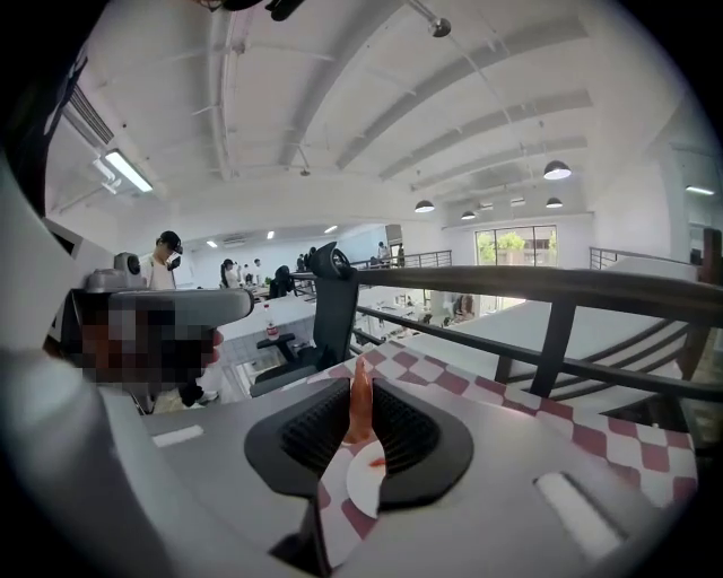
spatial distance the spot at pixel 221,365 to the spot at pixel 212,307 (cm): 116
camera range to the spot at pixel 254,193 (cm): 317
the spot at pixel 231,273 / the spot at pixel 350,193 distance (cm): 352
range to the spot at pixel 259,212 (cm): 330
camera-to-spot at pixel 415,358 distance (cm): 54
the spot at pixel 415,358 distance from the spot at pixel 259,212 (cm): 423
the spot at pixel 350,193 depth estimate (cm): 423
